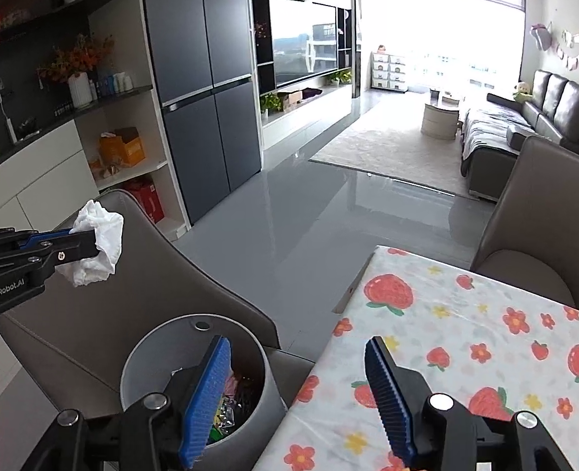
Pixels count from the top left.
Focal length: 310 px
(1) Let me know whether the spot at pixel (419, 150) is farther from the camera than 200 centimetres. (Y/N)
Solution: Y
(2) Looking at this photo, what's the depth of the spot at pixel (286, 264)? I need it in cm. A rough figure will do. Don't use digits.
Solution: one hundred sixty-five centimetres
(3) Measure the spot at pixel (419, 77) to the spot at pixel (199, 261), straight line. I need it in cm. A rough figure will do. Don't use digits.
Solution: five hundred three centimetres
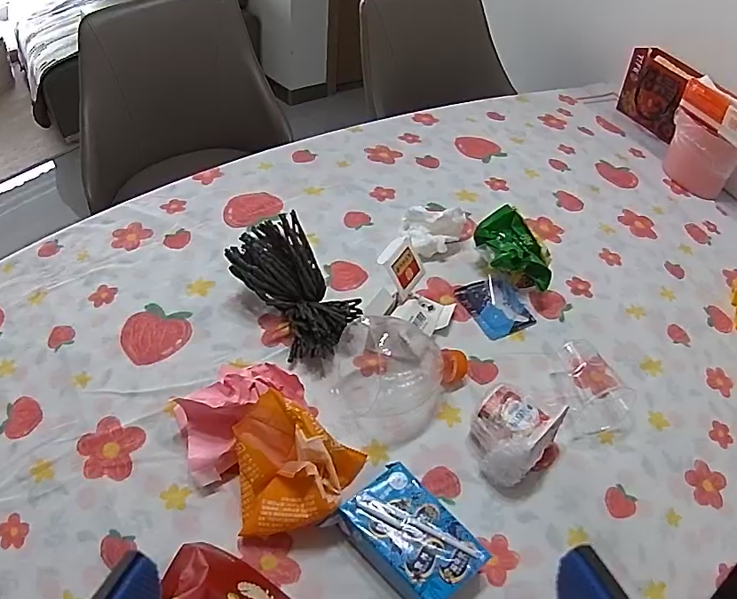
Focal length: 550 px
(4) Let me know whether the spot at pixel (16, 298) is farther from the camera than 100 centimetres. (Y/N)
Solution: N
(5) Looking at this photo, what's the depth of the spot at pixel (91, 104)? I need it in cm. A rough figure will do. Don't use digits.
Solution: one hundred nine centimetres
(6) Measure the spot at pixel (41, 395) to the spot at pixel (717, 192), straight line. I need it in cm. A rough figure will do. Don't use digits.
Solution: one hundred eight centimetres
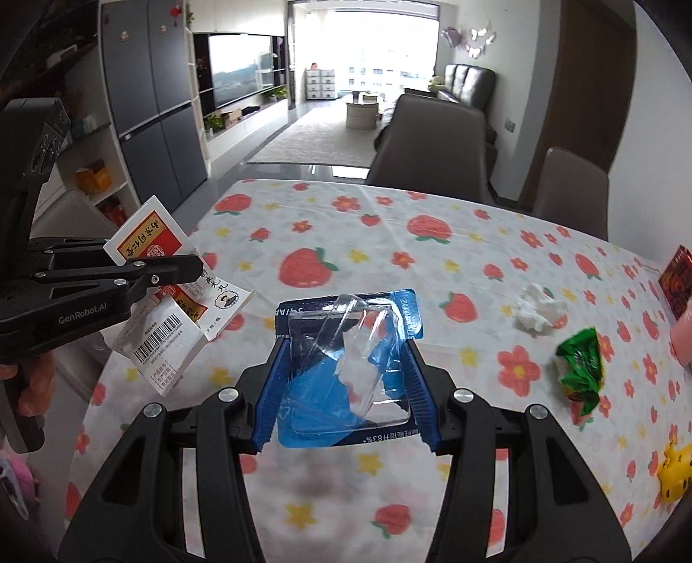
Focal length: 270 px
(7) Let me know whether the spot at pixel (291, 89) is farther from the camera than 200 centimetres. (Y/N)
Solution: Y
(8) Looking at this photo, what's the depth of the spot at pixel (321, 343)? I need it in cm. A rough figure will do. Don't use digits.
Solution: thirteen centimetres
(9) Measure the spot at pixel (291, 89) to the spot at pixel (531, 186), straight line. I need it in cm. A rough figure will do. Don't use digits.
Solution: four hundred thirty-eight centimetres
